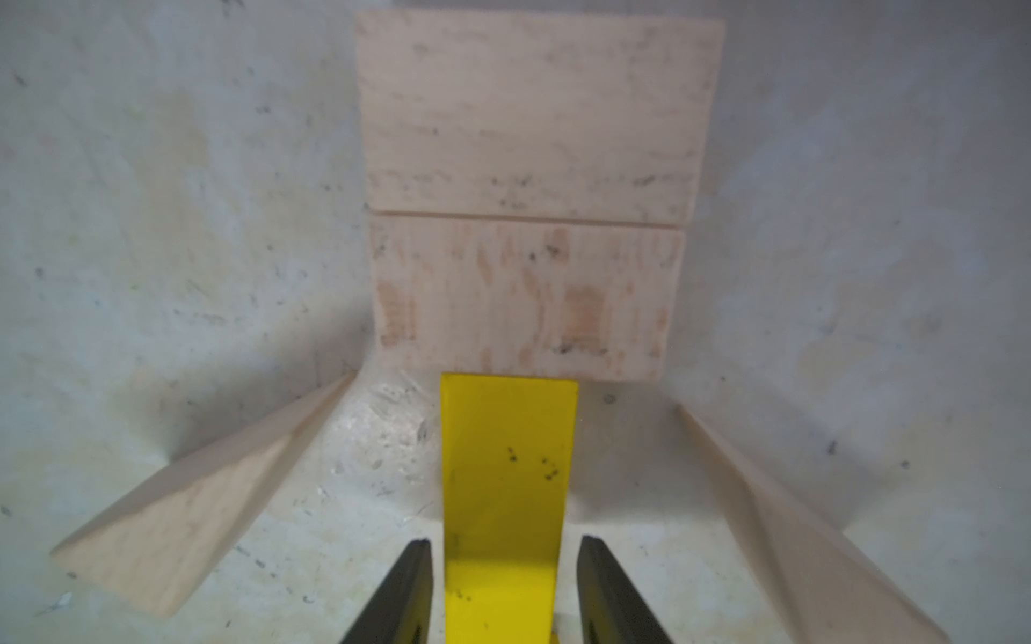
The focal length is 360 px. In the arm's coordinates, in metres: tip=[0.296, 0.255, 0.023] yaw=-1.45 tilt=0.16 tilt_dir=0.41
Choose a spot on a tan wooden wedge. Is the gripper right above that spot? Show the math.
Tan wooden wedge: at (185, 512)
Going straight down, the gripper lands at: (511, 538)
Error right in the picture: about -0.068 m
Error up in the picture: about 0.020 m
Picture right, in the arm's axes = (cos(yaw), sin(yaw)) = (cos(-1.45), sin(-1.45)) = (0.121, -0.993)
Picture up, in the arm's axes = (-sin(yaw), cos(yaw)) = (0.993, 0.121)
Move = error right * picture right + error up * picture up = -0.068 * (0.121, -0.993) + 0.020 * (0.993, 0.121) = (0.012, 0.070) m
Target = tip + move = (0.296, 0.255) + (0.012, 0.070) = (0.308, 0.325) m
Length of the move = sqrt(0.012^2 + 0.070^2) = 0.071 m
Lined up (within 0.02 m)? 0.071 >= 0.02, so no
